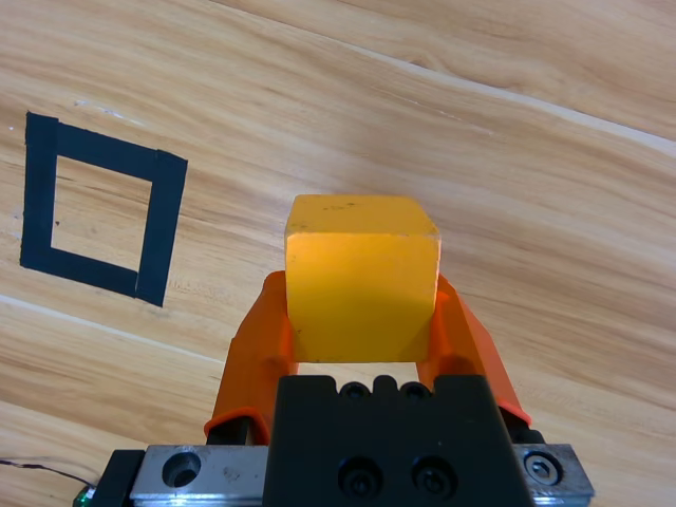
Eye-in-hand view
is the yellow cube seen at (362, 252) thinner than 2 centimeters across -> No
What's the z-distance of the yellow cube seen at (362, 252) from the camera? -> 11.3 centimeters
